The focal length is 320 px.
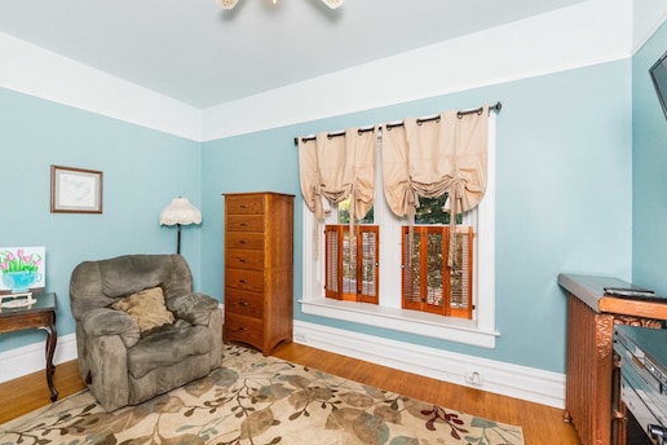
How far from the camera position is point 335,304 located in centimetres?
321

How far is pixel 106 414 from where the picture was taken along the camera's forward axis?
1975mm

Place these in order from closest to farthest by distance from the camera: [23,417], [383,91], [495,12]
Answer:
[23,417], [495,12], [383,91]

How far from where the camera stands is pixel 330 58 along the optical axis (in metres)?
2.99

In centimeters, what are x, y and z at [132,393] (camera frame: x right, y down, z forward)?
(-140, 119, 204)

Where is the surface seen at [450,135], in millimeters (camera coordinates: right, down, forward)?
(920, -699, 2665)

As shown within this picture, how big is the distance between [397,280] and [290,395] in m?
1.41

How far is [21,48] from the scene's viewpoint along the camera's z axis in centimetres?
246

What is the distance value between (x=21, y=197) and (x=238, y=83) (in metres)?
2.29

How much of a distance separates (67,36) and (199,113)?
1.72 metres

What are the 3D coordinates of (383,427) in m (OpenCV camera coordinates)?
(0.30, 1.31, 2.03)

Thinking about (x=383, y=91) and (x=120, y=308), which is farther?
(x=383, y=91)

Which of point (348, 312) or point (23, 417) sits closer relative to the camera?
point (23, 417)

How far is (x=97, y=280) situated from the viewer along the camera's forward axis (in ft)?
7.98

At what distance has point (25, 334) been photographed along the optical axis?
2.46m

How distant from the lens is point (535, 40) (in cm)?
252

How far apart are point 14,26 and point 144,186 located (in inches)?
65.0

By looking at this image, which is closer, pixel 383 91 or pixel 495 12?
pixel 495 12

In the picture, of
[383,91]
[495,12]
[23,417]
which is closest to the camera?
[23,417]

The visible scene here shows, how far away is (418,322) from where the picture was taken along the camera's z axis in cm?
280

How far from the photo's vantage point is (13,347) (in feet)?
7.84

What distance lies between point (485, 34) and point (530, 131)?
2.85 feet

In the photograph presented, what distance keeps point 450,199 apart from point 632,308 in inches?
50.2
